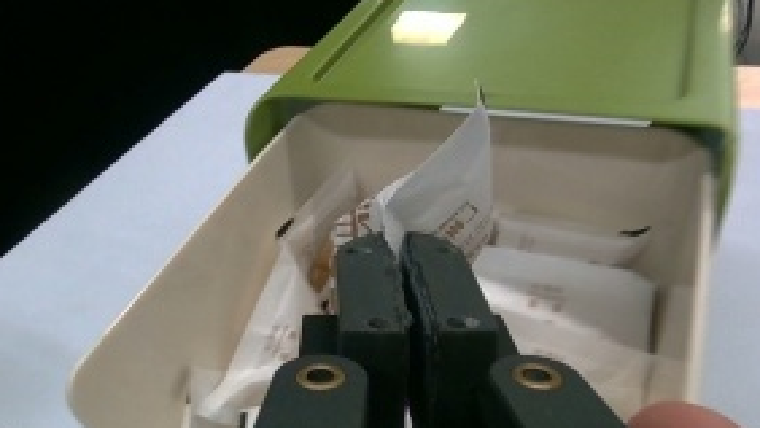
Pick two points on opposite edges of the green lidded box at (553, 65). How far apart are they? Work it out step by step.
True span ≈ 13.9 cm
Edges: (321, 38), (733, 87)
Span in the image = √((733 − 321)² + (87 − 38)²) = 415 px
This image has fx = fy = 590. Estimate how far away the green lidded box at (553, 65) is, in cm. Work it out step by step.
Depth = focal length × true span / span in the image = 590 × 13.9 / 415 = 19.8 cm
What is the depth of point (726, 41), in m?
0.173
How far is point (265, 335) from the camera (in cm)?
19.4
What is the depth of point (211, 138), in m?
0.447
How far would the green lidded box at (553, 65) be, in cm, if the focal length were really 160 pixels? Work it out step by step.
Depth = focal length × true span / span in the image = 160 × 13.9 / 415 = 5.4 cm
